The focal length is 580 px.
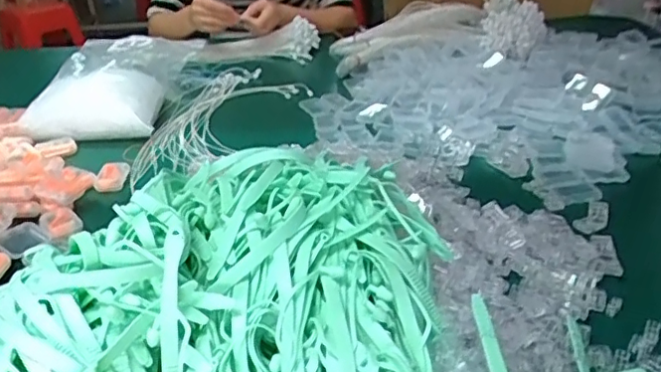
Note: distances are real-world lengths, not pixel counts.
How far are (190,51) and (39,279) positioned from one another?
761mm

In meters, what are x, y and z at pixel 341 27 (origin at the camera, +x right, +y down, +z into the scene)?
(0.029, -0.421, 1.545)

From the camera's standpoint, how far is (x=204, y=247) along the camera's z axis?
0.50 m

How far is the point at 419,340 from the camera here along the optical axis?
1.468 feet

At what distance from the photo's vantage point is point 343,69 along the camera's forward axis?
3.613 feet

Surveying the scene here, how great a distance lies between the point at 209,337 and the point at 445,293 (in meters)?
0.21

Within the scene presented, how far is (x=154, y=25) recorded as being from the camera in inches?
55.35

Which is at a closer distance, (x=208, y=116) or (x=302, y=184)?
(x=302, y=184)

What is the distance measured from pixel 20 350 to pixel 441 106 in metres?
0.70

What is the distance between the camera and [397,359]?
1.404 ft

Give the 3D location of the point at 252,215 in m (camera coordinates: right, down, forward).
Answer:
(-0.069, 0.026, 0.520)

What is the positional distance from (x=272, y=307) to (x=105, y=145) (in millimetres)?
544

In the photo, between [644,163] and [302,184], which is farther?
[644,163]

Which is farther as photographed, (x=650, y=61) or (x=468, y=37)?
(x=468, y=37)

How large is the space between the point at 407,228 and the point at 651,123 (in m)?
0.51

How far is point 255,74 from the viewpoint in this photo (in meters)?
1.17

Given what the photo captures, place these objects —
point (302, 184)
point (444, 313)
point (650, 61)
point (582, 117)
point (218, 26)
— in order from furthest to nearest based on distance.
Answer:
1. point (218, 26)
2. point (650, 61)
3. point (582, 117)
4. point (302, 184)
5. point (444, 313)

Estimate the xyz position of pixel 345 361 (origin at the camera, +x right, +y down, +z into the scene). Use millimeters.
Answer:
(11, 127, 422)

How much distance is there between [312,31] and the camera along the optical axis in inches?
50.25

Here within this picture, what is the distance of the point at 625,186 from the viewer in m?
0.72

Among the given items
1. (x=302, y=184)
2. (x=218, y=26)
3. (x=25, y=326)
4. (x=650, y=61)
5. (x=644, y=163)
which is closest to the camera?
(x=25, y=326)

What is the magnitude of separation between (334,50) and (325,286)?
863 mm

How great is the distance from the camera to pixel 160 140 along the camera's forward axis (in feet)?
2.93
